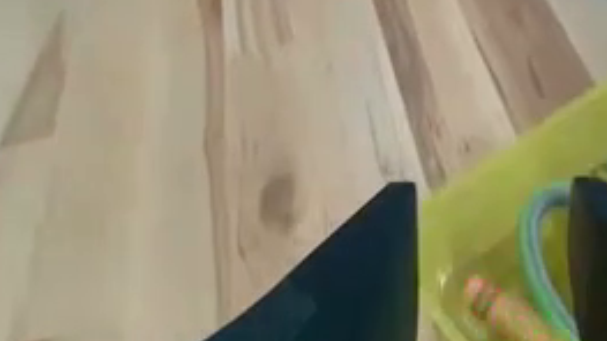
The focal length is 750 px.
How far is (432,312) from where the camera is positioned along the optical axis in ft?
0.91

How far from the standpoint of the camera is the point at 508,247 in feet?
0.93

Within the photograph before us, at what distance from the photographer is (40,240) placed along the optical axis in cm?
36.5

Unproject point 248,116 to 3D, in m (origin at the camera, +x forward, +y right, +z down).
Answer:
(0.379, -0.026, -0.028)

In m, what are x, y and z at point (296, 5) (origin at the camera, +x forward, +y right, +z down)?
(0.430, -0.003, -0.095)

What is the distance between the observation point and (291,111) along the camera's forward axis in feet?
1.22

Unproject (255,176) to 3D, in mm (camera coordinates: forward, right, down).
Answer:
(352, -21, 2)

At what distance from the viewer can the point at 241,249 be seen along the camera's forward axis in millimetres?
326

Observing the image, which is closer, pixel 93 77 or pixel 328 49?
pixel 328 49

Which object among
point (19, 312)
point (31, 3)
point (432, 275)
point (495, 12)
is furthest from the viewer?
point (31, 3)

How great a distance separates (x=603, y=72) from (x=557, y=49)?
0.03 m

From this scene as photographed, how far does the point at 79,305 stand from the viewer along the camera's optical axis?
33.4cm

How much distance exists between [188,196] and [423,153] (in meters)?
0.11

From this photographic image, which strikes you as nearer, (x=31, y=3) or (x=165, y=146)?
(x=165, y=146)

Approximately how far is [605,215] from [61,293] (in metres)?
0.29

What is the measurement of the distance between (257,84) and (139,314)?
0.13 m

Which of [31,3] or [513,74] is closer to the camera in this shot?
[513,74]

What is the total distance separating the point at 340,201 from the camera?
1.068 ft

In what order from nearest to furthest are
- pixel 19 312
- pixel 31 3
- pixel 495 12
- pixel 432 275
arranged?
1. pixel 432 275
2. pixel 19 312
3. pixel 495 12
4. pixel 31 3

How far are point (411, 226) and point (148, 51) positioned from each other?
1.215 ft

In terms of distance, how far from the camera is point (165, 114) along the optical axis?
1.310 ft

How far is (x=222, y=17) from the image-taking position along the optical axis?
0.44 meters

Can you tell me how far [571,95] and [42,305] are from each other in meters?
0.24
